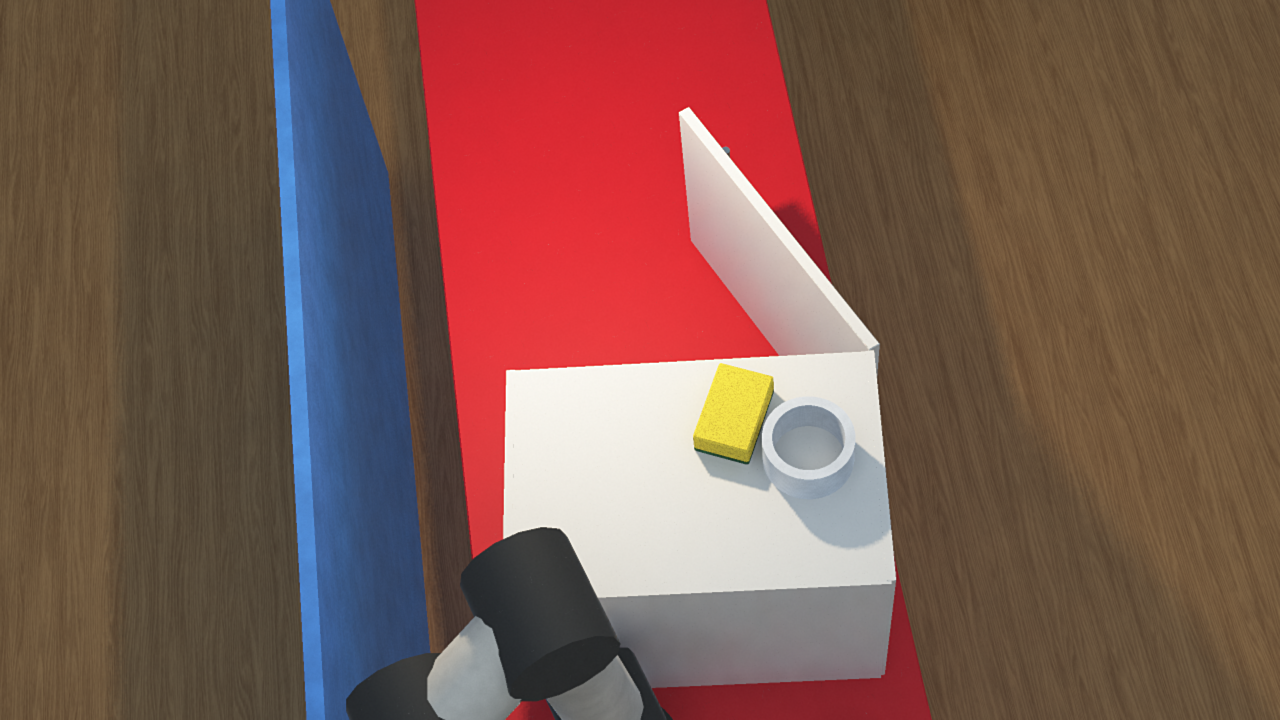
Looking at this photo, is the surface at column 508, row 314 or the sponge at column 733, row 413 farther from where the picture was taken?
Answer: The surface at column 508, row 314
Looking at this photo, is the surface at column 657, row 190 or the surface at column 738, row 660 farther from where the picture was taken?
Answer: The surface at column 657, row 190
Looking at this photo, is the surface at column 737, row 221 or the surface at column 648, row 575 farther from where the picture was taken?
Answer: The surface at column 737, row 221
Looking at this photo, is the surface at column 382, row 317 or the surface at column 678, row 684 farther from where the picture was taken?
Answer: The surface at column 382, row 317
